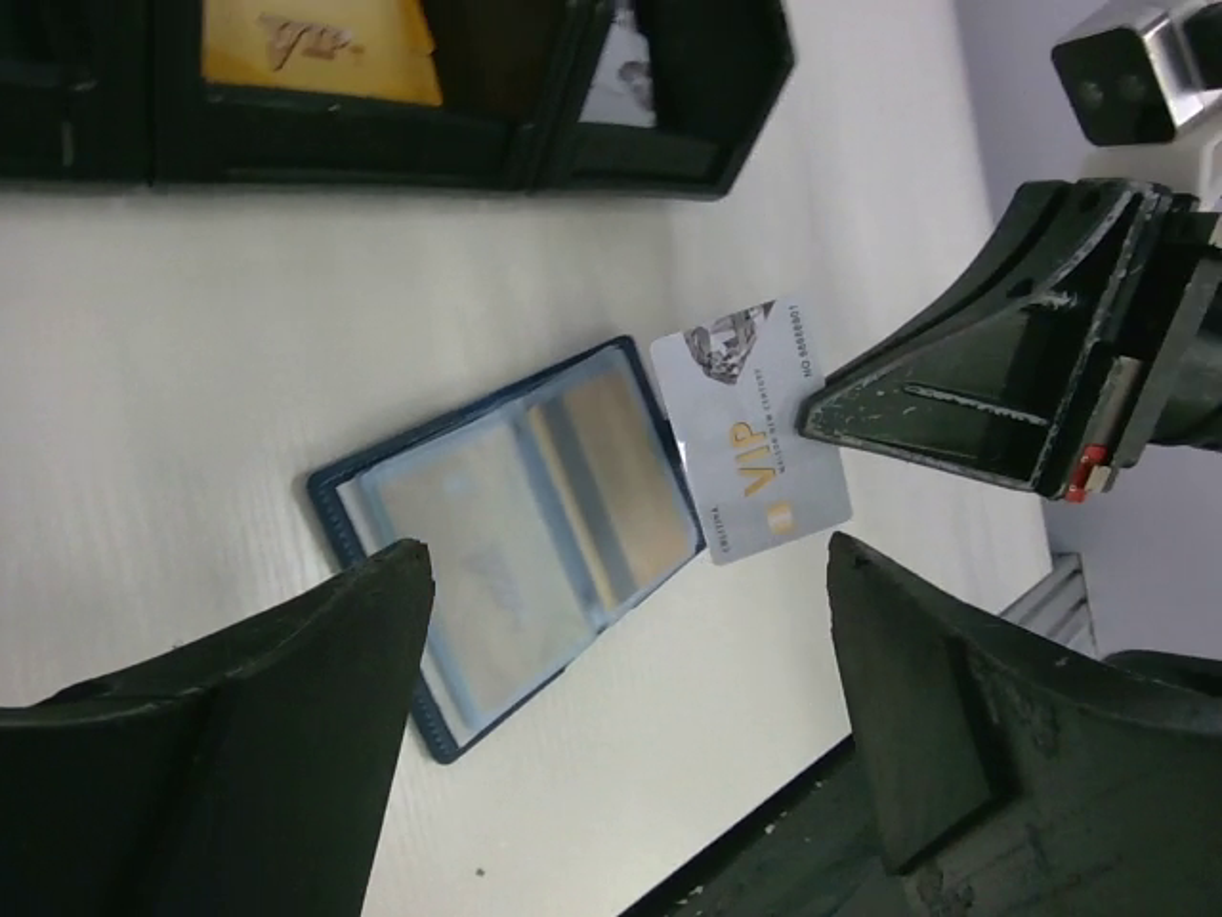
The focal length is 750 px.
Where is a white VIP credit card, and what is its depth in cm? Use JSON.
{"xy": [736, 377], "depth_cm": 24.4}
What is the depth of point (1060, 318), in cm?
23.9
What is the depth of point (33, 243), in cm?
18.7
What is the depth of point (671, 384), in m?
0.243
